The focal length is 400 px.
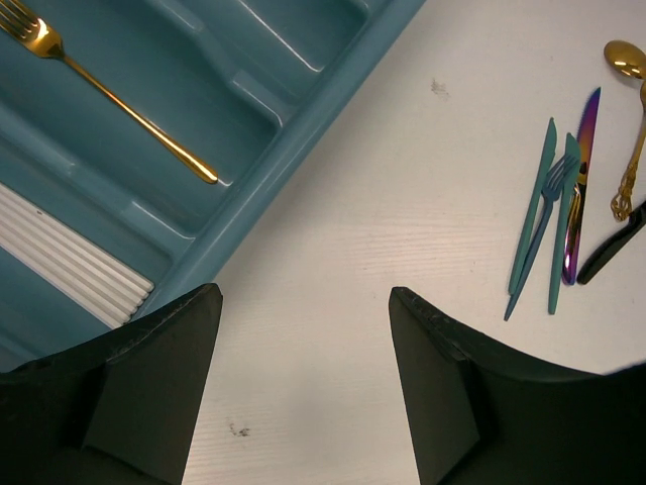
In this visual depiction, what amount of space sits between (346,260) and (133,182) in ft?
0.60

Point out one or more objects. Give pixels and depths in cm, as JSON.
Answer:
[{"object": "gold fork", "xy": [111, 96], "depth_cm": 29.6}, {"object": "teal knife", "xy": [532, 207], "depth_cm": 38.7}, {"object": "white ribbed insert", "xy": [70, 263], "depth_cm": 28.8}]

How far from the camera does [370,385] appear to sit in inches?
13.54

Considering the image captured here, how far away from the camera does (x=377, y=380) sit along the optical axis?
345 millimetres

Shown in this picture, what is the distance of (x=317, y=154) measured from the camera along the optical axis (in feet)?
1.14

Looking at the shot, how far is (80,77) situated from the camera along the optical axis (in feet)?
0.97

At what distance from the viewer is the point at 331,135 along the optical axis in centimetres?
35.0

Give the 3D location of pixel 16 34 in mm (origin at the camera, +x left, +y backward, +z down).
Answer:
(221, -286, -156)

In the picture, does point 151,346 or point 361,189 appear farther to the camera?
point 361,189

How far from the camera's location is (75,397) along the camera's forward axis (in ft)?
0.21

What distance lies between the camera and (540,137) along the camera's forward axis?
15.67 inches

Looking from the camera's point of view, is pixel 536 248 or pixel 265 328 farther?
pixel 536 248

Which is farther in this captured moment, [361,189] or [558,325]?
[558,325]

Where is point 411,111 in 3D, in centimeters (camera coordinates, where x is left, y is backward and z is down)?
(-8.6, -36.9, -12.8)

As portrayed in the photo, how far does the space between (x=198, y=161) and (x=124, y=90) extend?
0.08 meters

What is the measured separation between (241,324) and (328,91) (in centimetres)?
19.1

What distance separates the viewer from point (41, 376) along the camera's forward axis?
0.211 feet
